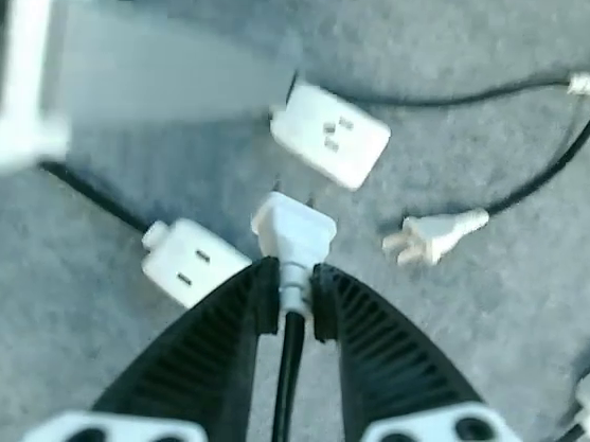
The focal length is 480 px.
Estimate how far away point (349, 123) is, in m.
0.209
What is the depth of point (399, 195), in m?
0.235
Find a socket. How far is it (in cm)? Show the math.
Location: (331, 136)
Endpoints: (307, 165), (346, 102)
Span in pixels = √((346 − 307)² + (165 − 102)²) = 74 px
Physical span ≈ 3.3 cm
Depth = focal length × physical span ÷ span in pixels = 480 × 3.3 ÷ 74 = 21.4 cm
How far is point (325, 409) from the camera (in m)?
0.214
